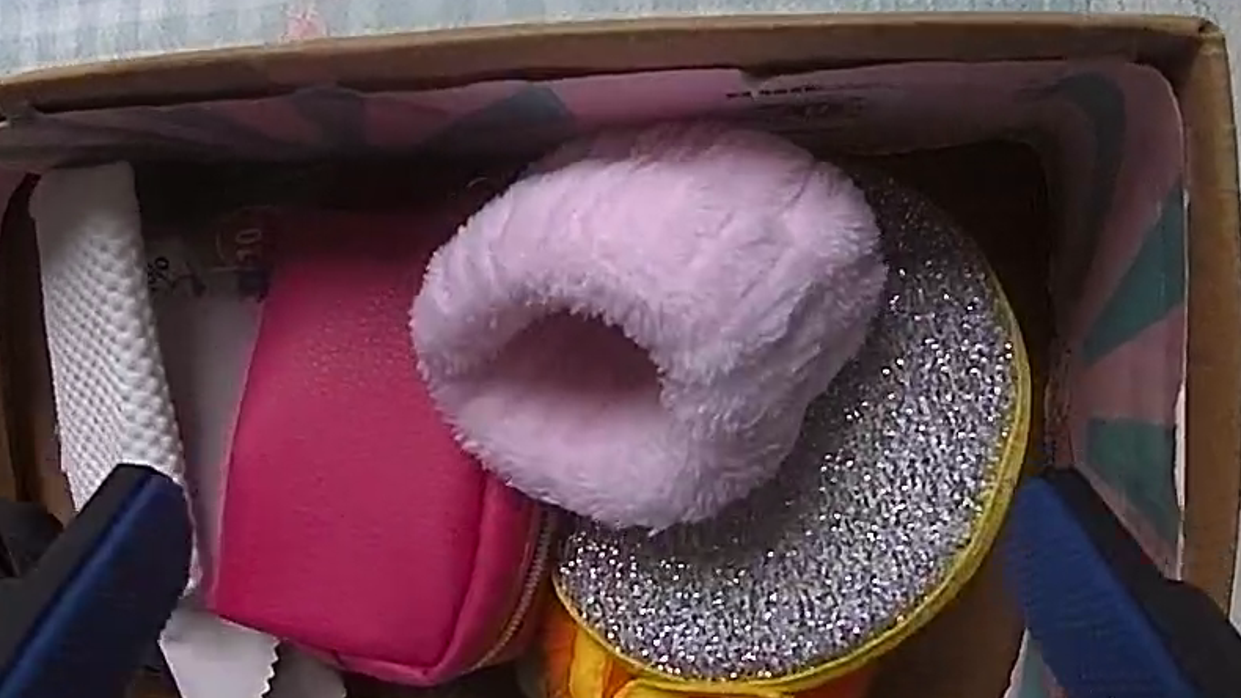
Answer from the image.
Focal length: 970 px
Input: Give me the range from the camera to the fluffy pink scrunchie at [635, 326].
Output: About 13.1 centimeters from the camera.
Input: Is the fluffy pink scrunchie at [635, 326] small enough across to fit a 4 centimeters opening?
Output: no
